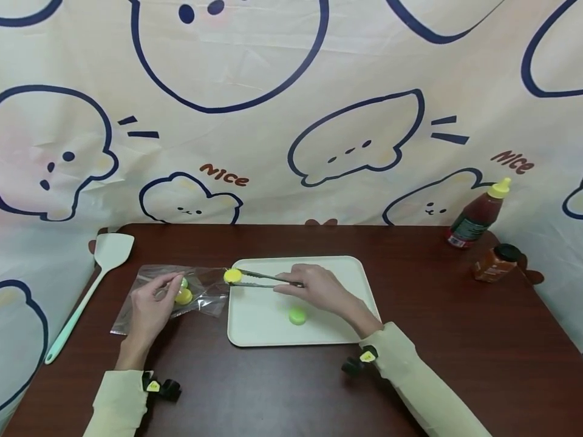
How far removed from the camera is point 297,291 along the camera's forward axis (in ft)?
1.766

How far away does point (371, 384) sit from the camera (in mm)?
515

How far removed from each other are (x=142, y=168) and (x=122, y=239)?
0.199m

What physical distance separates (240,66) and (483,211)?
1.972 feet

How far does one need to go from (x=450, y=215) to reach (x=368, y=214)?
209 millimetres

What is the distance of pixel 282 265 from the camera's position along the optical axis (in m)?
0.625

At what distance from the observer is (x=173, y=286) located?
52.6 centimetres

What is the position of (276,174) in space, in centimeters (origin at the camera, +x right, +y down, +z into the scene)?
(-3.2, -10.1, 60.4)

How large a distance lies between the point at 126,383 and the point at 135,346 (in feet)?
0.193

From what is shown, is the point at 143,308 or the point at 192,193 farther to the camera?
the point at 192,193

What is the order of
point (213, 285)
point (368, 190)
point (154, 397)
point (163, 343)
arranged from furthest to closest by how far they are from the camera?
point (368, 190) → point (213, 285) → point (163, 343) → point (154, 397)

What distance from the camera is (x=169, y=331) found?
21.39 inches

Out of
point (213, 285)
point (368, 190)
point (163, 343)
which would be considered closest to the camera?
point (163, 343)

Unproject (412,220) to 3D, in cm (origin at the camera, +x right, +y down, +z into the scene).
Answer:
(31.6, 0.7, 79.6)

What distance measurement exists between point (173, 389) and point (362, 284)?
0.419 meters

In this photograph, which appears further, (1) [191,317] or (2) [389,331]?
(1) [191,317]

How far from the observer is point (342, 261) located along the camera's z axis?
2.214ft

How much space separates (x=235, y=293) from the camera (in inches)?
24.16

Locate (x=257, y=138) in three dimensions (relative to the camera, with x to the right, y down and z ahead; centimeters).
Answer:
(-6.1, -16.0, 51.8)

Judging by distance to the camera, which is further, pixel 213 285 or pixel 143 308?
pixel 213 285

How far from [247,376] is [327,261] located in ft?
1.001

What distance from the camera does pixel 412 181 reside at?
2.237 feet

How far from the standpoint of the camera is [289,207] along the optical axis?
73.8cm
